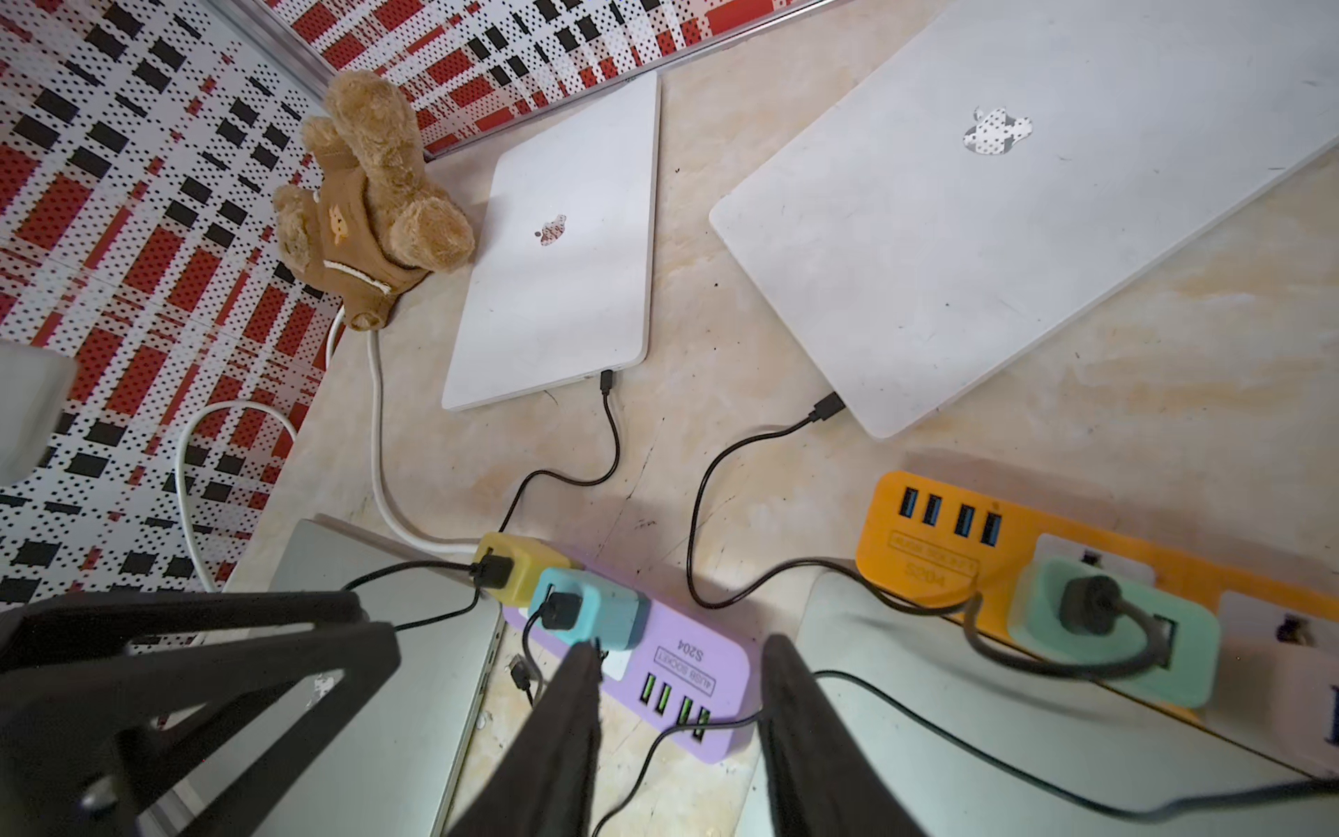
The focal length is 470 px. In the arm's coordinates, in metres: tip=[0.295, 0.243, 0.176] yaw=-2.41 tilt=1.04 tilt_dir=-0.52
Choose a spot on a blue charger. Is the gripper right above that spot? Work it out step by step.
Blue charger: at (589, 605)
Spot straight below the gripper: (832, 683)
Offset right in the image ≈ -0.091 m
Offset up in the image ≈ 0.028 m
Image right, in the arm's axes = (cos(yaw), sin(yaw)) = (cos(-2.41), sin(-2.41)) = (-0.744, -0.668)
Image up, in the arm's axes = (-sin(yaw), cos(yaw)) = (0.668, -0.744)
Move = offset right × image right + offset up × image up = -0.091 × (-0.744, -0.668) + 0.028 × (0.668, -0.744) = (0.086, 0.040) m
New position = tip + move = (0.295, 0.243) + (0.086, 0.040) = (0.381, 0.283) m
Length of the move = √(0.086² + 0.040²) = 0.095 m
Lined up (within 0.02 m)? 0.095 ≥ 0.02, so no
